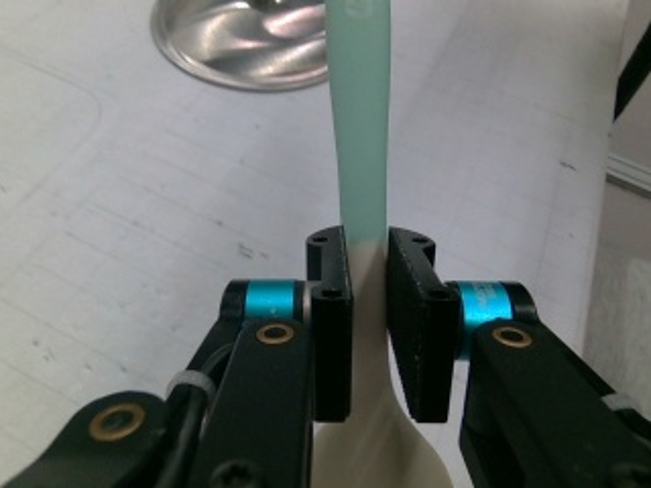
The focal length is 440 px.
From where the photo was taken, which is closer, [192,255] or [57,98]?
[192,255]

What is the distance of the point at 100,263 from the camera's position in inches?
8.11

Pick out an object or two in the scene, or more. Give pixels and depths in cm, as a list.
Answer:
- spoon (361, 131): 9.6 cm

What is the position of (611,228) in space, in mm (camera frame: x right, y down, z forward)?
(732, -39, 1127)

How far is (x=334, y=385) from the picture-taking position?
0.260 feet

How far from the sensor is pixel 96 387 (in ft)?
0.584

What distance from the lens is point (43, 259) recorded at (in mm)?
204

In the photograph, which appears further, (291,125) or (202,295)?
(291,125)

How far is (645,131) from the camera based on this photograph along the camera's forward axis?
3.627 ft

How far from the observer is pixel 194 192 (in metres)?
0.232

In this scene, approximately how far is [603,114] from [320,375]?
0.310 metres

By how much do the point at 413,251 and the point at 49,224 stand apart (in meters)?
0.196

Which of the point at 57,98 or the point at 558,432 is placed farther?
the point at 57,98

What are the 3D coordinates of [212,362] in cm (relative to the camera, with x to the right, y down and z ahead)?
(-1.8, 1.9, 6.9)

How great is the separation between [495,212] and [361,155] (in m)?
0.171

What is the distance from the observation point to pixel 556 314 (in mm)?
216

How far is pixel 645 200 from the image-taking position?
1.173 meters

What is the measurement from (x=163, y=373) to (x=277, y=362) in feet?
0.458
